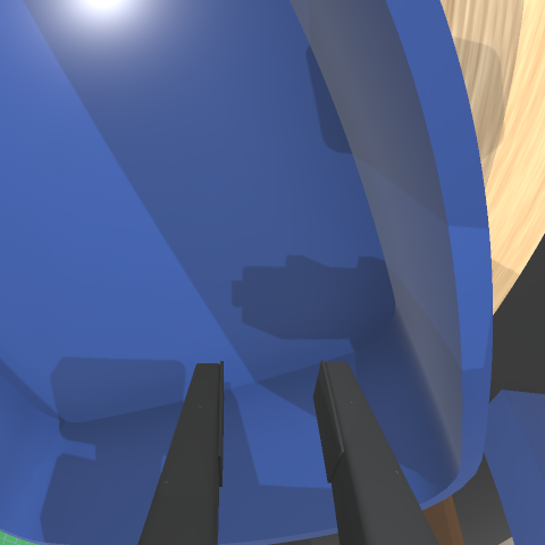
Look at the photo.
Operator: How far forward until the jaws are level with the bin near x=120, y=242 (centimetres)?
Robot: That'd be 7.3 centimetres.
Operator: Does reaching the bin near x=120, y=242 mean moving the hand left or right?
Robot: Left, as far as I can tell.
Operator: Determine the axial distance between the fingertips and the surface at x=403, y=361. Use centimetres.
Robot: About 4.6 centimetres along the axis.
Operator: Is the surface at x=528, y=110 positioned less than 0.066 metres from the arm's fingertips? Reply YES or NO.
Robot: NO
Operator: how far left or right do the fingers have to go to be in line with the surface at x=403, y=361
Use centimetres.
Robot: Probably 6.5 centimetres to the right.
